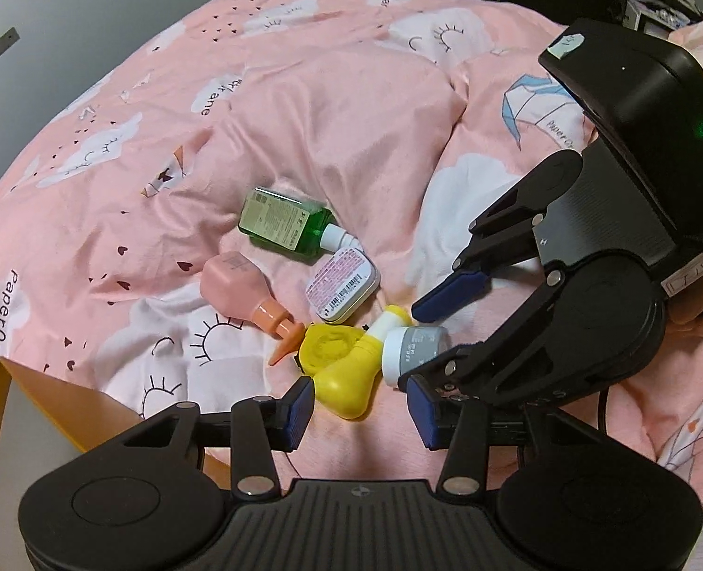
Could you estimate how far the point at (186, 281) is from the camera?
29.4 cm

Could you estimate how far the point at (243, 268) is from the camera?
27.8 cm

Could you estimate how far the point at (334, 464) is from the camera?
18.7 cm

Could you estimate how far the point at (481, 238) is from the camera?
18.6 cm

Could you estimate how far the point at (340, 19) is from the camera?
57.8 cm

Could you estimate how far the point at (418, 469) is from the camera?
17.7 cm

